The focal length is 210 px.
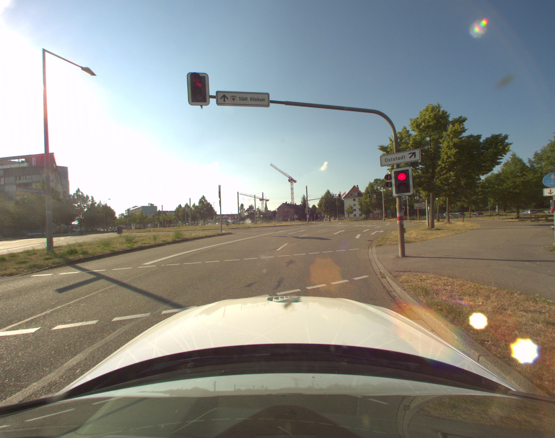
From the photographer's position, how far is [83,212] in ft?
188

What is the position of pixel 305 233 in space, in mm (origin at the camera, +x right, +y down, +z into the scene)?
(2342, 1465, 20032)

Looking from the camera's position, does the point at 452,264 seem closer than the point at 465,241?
Yes

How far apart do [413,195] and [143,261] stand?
7617 cm

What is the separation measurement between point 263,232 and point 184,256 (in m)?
14.3

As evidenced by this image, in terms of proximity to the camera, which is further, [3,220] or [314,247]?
[3,220]

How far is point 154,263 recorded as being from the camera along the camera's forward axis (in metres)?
7.56

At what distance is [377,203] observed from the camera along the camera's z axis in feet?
192

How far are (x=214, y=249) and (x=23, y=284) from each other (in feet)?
21.0

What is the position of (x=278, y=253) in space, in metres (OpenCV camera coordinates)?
(-0.14, 1.55, 9.12)

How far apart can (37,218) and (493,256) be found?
72.9 m

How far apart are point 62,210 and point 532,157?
272ft

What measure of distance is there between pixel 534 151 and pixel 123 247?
117 feet

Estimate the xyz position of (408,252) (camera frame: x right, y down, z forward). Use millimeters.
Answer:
(5067, 1351, 8289)

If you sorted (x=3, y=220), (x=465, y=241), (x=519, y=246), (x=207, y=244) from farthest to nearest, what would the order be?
(x=3, y=220) > (x=207, y=244) > (x=465, y=241) > (x=519, y=246)

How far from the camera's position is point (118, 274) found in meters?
6.08

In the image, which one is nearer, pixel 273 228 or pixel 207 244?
pixel 207 244

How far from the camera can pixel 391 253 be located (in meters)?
8.30

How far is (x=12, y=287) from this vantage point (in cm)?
504

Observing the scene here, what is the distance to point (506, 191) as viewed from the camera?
27.7 meters

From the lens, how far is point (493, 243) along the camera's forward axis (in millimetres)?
9103

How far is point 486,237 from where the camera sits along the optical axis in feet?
35.0

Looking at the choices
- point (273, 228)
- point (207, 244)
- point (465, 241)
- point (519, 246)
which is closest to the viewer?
point (519, 246)
